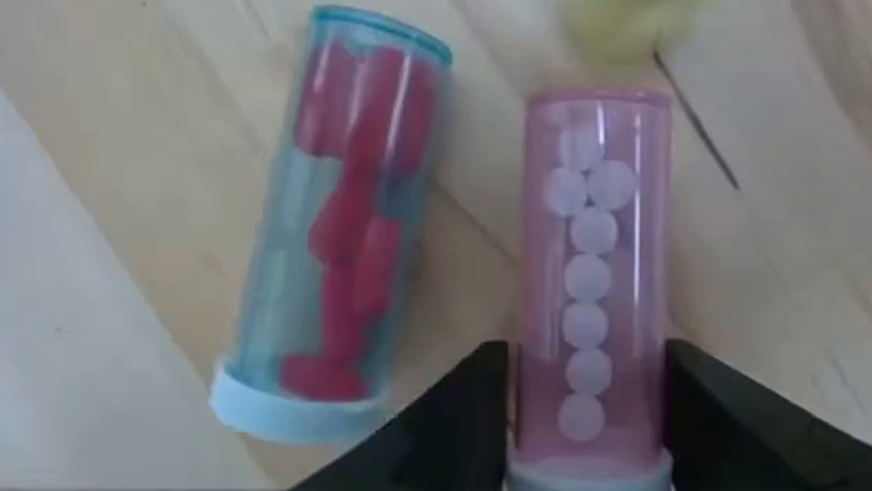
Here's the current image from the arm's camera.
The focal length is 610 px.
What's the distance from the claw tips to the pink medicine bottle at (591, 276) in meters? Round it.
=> About 0.03m.
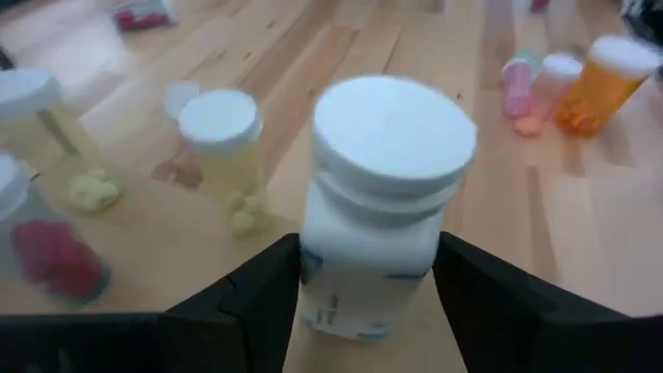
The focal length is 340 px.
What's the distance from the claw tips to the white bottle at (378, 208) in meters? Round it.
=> About 0.04m.
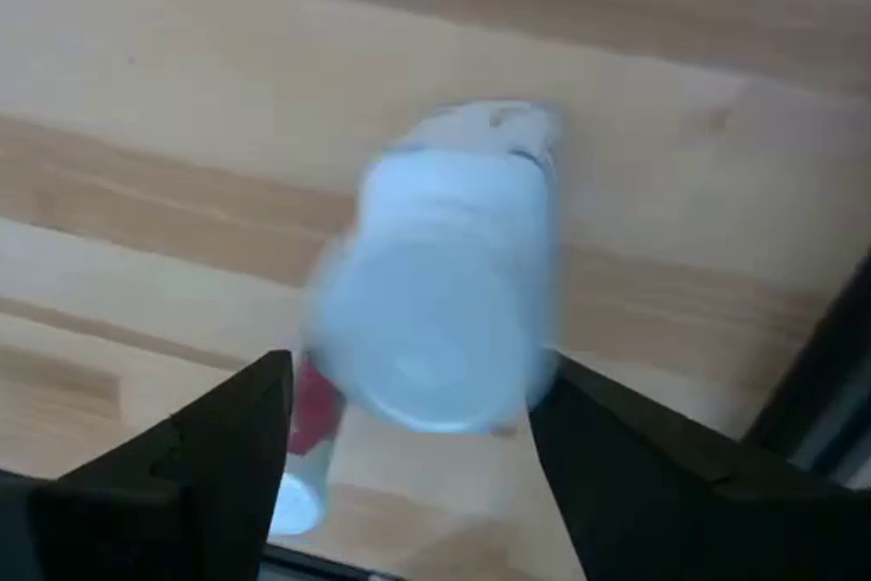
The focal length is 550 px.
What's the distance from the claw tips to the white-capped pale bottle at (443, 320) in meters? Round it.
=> About 0.02m.
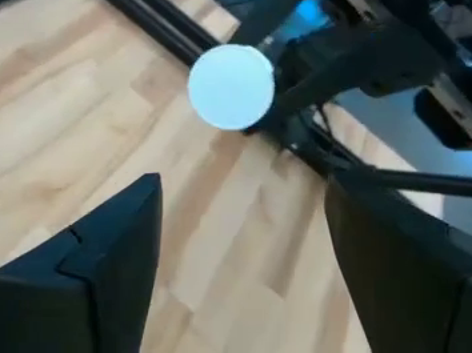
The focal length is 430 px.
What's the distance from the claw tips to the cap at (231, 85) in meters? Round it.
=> About 0.03m.
